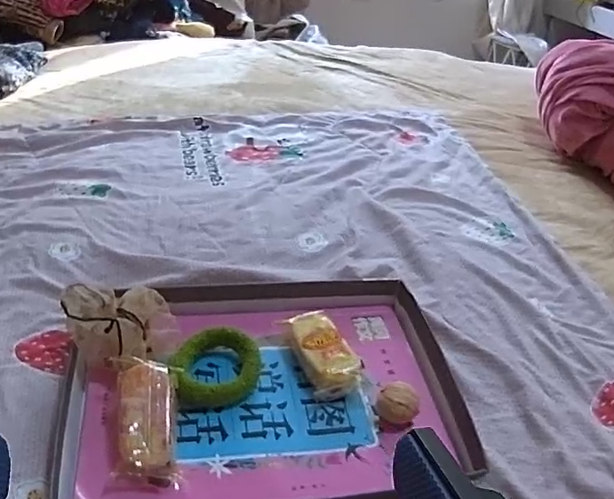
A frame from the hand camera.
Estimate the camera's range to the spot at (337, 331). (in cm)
46.7 cm.
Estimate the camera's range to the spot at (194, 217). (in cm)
63.1 cm.
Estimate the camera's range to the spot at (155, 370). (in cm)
38.5 cm.
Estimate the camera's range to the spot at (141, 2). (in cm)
170.9 cm.
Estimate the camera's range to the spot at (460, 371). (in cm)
47.6 cm.
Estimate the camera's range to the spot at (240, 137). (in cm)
86.5 cm.
